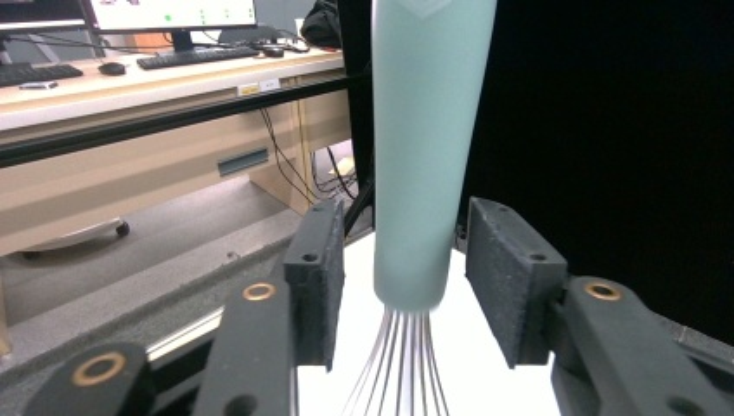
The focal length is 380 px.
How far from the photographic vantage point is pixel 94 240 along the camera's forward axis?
5.675 ft

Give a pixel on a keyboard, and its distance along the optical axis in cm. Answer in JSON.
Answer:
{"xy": [203, 56], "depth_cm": 146.3}

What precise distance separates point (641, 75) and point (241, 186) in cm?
192.7

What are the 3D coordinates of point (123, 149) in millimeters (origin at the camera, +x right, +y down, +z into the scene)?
(-791, -188, 1219)

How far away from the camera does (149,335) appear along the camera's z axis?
126.2 cm

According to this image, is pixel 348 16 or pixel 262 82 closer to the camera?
pixel 348 16

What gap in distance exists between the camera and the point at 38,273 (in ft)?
5.019

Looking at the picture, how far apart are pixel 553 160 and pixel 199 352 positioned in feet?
2.772

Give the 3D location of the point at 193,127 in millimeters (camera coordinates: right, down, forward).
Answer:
(-620, -287, 1343)

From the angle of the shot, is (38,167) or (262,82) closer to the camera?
(38,167)

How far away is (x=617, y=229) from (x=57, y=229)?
5.064ft

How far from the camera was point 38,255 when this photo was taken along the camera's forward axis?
163.3 cm

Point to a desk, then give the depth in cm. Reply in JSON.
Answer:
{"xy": [128, 78], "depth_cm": 121.1}

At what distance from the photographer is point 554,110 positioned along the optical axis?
0.745 metres

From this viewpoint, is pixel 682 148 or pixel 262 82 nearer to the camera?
pixel 682 148

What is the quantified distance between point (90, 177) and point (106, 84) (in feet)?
0.979

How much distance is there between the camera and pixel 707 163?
613 millimetres

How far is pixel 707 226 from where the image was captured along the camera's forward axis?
25.37 inches

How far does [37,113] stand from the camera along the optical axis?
3.278ft
